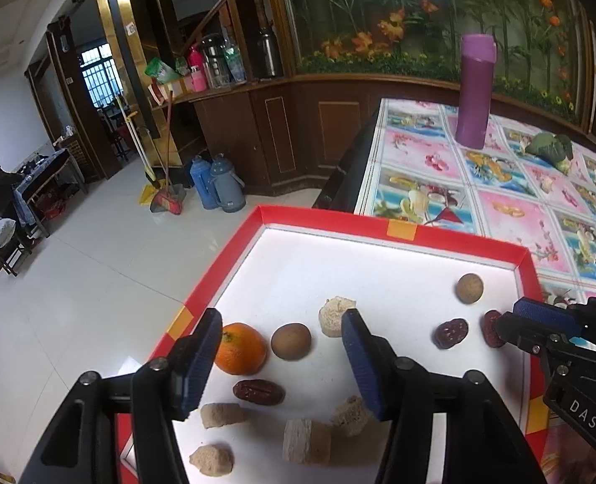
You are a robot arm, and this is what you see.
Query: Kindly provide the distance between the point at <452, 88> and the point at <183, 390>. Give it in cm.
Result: The real-world distance between the point at <452, 88> and the point at <183, 390> is approximately 138.4 cm.
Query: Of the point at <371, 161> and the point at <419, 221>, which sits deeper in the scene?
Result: In terms of distance to the camera, between the point at <371, 161> and the point at <419, 221> the larger belongs to the point at <371, 161>.
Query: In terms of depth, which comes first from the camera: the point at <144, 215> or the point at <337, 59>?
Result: Comparing the point at <144, 215> and the point at <337, 59>, the smaller distance from the camera belongs to the point at <337, 59>.
